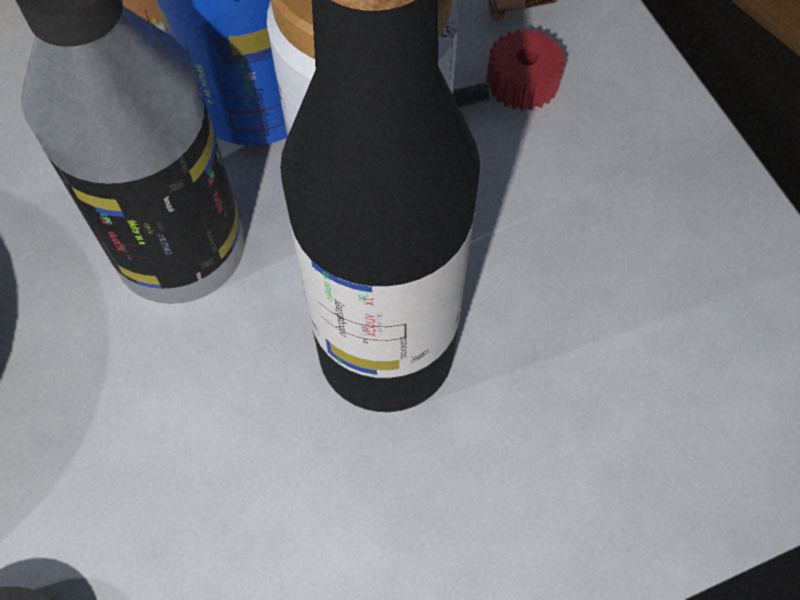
the bottle at (132, 145) depth (from camera) (inches)	12
the gear at (525, 69) depth (from camera) (inches)	17
pixel (695, 227) depth (from camera) (inches)	16
pixel (131, 341) depth (from camera) (inches)	15
